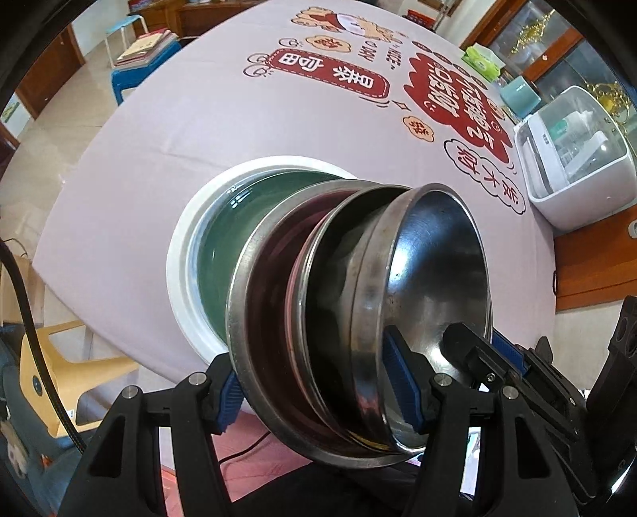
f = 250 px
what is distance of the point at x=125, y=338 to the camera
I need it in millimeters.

179

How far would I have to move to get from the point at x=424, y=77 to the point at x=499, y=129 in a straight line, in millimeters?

219

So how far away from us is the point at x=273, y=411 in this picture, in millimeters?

82

